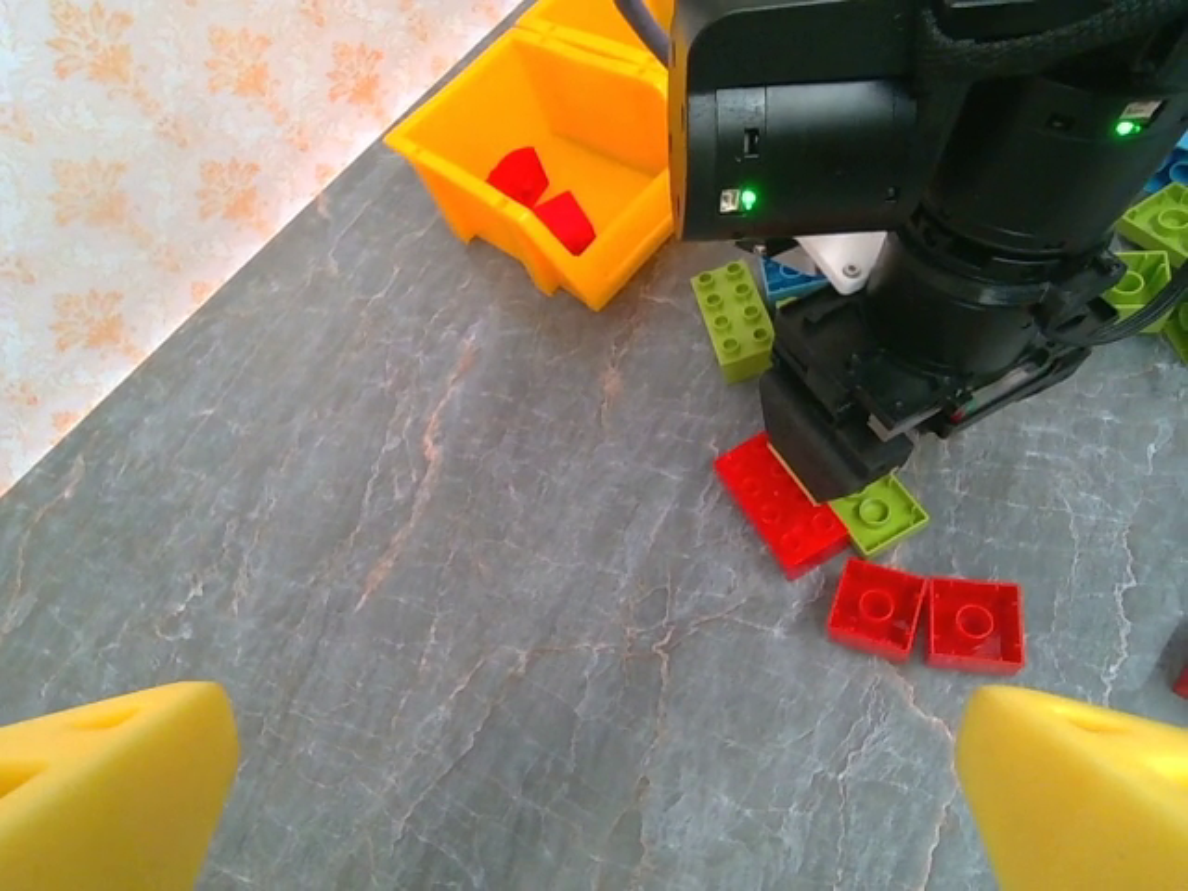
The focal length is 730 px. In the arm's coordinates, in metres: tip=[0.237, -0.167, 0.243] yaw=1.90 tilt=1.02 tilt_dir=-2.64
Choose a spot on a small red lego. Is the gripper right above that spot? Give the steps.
Small red lego: pixel (802, 529)
Going straight down, the gripper lands at: (762, 828)
Error right in the picture ≈ 0.033 m
Error up in the picture ≈ 0.115 m
Picture right, in the arm's axes = (cos(yaw), sin(yaw)) = (cos(1.90), sin(1.90)) = (-0.323, 0.946)
Picture up, in the arm's axes = (-sin(yaw), cos(yaw)) = (-0.946, -0.323)
Move = error right × picture right + error up × picture up = 0.033 × (-0.323, 0.946) + 0.115 × (-0.946, -0.323) = (-0.119, -0.006) m
New position = tip + move = (0.237, -0.167) + (-0.119, -0.006) = (0.118, -0.173) m
Distance to move = √((-0.119)² + (-0.006)²) = 0.119 m
Lined up (within 0.02 m)? 0.119 ≥ 0.02, so no
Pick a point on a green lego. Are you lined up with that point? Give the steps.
Green lego: pixel (739, 329)
Going straight down, the gripper lands at: (762, 828)
Error right in the picture ≈ 0.019 m, ignoring height (the point only appears left of the landing spot because of the viewpoint)
Error up in the picture ≈ 0.229 m
Picture right, in the arm's axes = (cos(yaw), sin(yaw)) = (cos(1.90), sin(1.90)) = (-0.323, 0.946)
Picture up, in the arm's axes = (-sin(yaw), cos(yaw)) = (-0.946, -0.323)
Move = error right × picture right + error up × picture up = 0.019 × (-0.323, 0.946) + 0.229 × (-0.946, -0.323) = (-0.223, -0.056) m
New position = tip + move = (0.237, -0.167) + (-0.223, -0.056) = (0.014, -0.223) m
Distance to move = √((-0.223)² + (-0.056)²) = 0.230 m
Lined up (within 0.02 m)? 0.230 ≥ 0.02, so no
